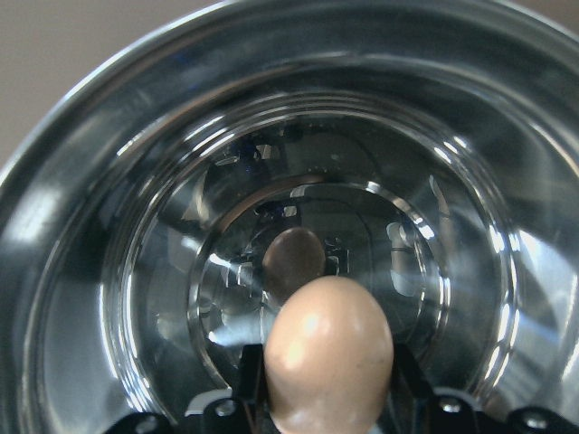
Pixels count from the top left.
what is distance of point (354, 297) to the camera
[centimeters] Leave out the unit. 13.1
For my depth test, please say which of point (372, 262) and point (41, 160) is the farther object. point (372, 262)
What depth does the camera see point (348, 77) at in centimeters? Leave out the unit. 14.1
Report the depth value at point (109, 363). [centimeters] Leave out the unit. 16.6
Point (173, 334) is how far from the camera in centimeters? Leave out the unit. 18.5
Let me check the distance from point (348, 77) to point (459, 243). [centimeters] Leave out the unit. 9.7
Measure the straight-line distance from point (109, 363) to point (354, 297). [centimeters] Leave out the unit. 10.4
